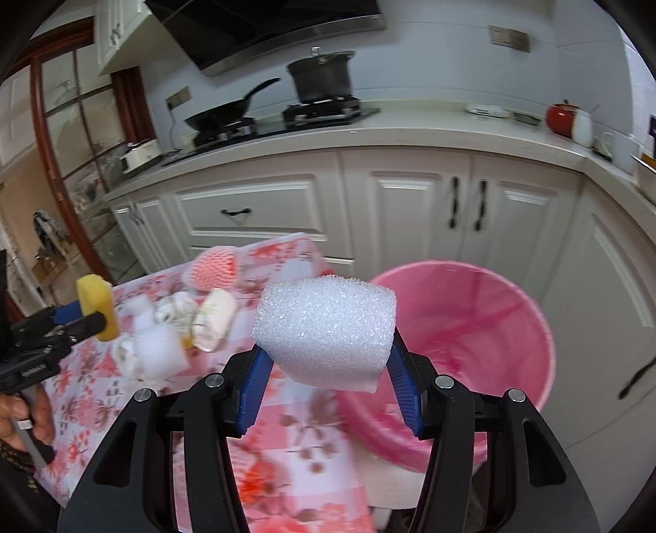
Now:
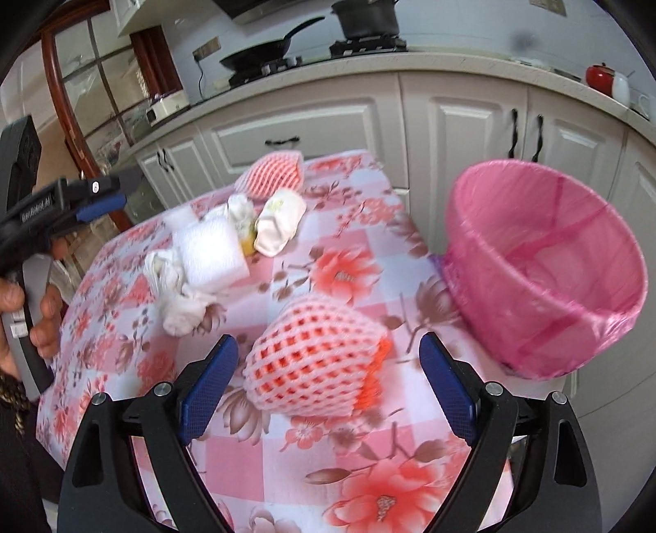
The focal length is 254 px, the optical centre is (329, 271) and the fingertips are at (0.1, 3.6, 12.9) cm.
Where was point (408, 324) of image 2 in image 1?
[299, 423]
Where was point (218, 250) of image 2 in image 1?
[162, 352]
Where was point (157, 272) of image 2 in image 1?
[122, 357]
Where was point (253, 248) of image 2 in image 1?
[192, 344]
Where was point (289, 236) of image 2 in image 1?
[220, 336]
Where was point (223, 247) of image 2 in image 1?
[166, 350]
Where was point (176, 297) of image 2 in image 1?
[136, 381]
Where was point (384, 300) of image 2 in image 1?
[283, 402]
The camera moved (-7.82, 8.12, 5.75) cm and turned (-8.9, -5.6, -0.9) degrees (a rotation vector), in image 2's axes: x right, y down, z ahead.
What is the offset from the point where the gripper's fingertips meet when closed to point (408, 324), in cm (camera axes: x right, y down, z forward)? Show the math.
Same point in image 1: (299, 423)
Lens distortion: too large to triangulate
Depth ≈ 20.6 cm
Right of the camera ≈ 6.8 cm
Down from the camera ≈ 4.6 cm
Offset = (right, down, depth) - fingertips = (6.8, 4.6, 20.6) - (0.1, 3.6, 12.9) = (6.7, 1.0, 7.7) cm
Would the fingertips close on that exact spot? no
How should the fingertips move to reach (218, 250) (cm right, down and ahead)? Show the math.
Same point in image 1: (162, 352)
Lens distortion: too large to triangulate
Depth ≈ 24.4 cm
Right of the camera ≈ -11.6 cm
Down from the camera ≈ -2.1 cm
Offset = (right, down, depth) - fingertips = (-11.6, -2.1, 24.4) - (0.1, 3.6, 12.9) = (-11.7, -5.7, 11.5) cm
Would the fingertips close on that exact spot? no
